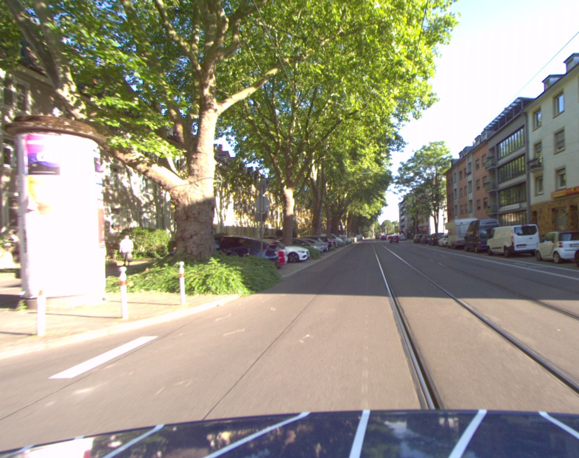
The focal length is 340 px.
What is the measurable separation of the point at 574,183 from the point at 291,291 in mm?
24911

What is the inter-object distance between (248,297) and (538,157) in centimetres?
2986

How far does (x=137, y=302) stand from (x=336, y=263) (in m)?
13.1

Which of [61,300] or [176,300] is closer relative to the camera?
[61,300]

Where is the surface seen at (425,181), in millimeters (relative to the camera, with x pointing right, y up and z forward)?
(25225, 8730, 59904)

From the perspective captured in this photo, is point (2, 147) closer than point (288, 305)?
No

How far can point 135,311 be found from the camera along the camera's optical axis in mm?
8514

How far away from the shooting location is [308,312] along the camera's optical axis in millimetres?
7622

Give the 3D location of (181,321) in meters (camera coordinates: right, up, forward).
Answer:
(-2.04, -1.87, 7.53)

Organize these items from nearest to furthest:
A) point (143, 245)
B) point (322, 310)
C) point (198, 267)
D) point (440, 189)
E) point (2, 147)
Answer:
point (322, 310) → point (198, 267) → point (2, 147) → point (143, 245) → point (440, 189)

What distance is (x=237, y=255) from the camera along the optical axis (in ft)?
47.5

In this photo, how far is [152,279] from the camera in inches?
426

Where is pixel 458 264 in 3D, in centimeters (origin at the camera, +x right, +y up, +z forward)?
(845, -176, 1573)

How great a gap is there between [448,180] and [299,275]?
57130 mm

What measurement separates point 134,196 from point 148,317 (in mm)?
22829

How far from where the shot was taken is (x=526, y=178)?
96.6 feet

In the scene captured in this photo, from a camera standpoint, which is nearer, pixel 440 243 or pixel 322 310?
pixel 322 310

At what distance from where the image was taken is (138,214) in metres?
29.0

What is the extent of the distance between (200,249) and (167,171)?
11.3 ft

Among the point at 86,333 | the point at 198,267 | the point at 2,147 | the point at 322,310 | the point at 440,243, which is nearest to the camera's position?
the point at 86,333

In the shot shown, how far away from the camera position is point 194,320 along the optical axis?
7772mm

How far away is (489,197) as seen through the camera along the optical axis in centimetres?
3970

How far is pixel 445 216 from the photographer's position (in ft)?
217
